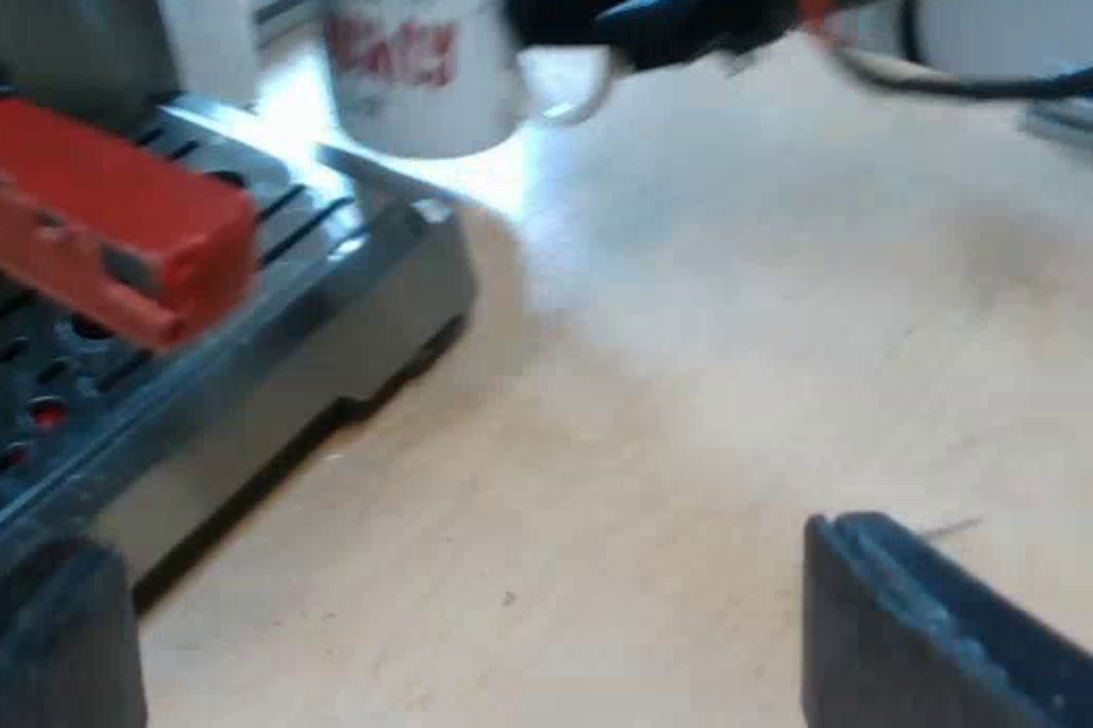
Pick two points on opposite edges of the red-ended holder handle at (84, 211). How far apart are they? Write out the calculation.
True size: about 2.4 cm
Opposite edges: (48, 294), (117, 136)
Apparent size = sqrt((117 - 48)^2 + (294 - 136)^2) = 172 px
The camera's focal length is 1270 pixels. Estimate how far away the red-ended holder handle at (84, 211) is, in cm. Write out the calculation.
Distance = focal length * true size / apparent size = 1270 * 2.4 / 172 = 17.7 cm
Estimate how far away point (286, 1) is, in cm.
62.6
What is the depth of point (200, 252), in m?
0.16
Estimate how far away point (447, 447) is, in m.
0.41
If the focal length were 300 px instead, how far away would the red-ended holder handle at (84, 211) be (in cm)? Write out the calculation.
Distance = focal length * true size / apparent size = 300 * 2.4 / 172 = 4.2 cm
